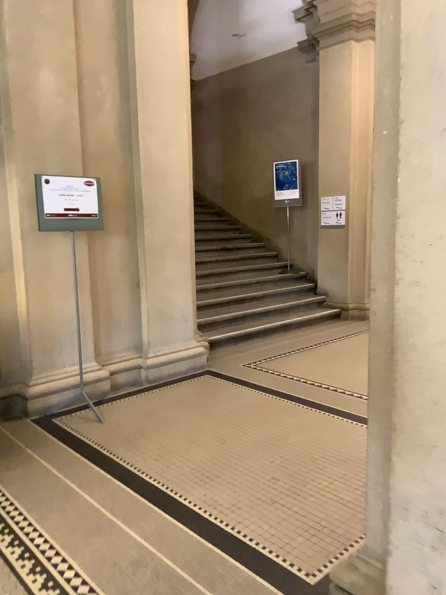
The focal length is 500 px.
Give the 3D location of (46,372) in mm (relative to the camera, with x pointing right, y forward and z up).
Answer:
(-1419, 3977, -608)

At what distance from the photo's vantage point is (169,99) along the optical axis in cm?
448

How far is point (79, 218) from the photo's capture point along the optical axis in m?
3.71

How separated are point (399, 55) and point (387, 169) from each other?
31 cm

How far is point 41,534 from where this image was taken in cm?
235

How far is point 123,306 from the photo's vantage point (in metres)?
4.52

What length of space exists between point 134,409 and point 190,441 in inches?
30.9

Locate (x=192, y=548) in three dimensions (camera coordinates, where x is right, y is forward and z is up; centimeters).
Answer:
(-14, 222, -113)

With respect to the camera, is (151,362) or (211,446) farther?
(151,362)

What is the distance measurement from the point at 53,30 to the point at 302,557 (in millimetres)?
3894

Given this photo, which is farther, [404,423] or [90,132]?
[90,132]

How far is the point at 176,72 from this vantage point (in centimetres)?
446

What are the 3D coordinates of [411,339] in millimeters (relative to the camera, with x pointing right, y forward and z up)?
(506, 1344, -118)

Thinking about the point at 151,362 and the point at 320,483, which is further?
the point at 151,362

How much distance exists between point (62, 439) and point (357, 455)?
77.1 inches

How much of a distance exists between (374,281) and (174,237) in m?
3.23

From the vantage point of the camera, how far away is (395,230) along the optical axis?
1416 mm

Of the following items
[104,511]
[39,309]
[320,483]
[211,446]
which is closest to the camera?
[104,511]

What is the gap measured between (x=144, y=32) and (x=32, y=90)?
3.96 feet

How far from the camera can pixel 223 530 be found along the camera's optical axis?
7.71 feet

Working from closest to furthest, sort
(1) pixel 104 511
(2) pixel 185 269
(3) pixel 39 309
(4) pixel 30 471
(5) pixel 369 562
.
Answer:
(5) pixel 369 562
(1) pixel 104 511
(4) pixel 30 471
(3) pixel 39 309
(2) pixel 185 269

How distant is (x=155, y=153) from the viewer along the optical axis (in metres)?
4.49

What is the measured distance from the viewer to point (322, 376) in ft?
15.2
